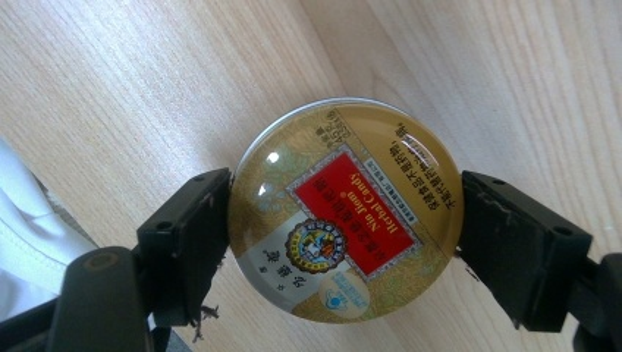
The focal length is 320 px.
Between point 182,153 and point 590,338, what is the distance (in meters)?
0.126

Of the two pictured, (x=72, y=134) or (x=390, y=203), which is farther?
(x=72, y=134)

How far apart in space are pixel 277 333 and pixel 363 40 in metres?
0.130

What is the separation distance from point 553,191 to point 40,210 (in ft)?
0.815

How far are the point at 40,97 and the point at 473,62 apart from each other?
16.1 centimetres

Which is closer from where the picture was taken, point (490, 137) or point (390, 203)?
point (390, 203)

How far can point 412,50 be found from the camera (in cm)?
12.0

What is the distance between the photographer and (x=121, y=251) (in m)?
0.065

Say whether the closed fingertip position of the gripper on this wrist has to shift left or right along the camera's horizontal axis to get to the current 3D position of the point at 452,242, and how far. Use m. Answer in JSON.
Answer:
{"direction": "right", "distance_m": 0.031}

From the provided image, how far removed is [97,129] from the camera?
0.387 feet

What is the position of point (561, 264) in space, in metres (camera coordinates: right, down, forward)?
(0.051, 0.018, 0.064)

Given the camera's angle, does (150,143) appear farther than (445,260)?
Yes

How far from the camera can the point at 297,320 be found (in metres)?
0.144

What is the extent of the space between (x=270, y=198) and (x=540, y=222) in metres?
0.062

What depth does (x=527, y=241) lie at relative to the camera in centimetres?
6.9

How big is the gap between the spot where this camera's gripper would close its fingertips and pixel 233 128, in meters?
0.046

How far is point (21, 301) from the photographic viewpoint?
0.183 m

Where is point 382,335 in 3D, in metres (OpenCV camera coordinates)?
(0.034, 0.075, 0.149)

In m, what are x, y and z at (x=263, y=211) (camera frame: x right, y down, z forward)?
(-0.013, 0.010, 0.086)

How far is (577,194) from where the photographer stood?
140 millimetres

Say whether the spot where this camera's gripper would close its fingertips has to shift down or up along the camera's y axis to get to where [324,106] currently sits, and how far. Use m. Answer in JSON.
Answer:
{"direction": "up", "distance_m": 0.024}

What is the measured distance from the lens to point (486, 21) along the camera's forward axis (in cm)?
12.0

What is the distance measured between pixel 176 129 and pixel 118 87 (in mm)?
25

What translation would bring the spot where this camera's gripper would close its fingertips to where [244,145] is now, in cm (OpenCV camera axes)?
(-3.4, -1.8, 1.1)

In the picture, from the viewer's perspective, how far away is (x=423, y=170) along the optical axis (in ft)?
0.276
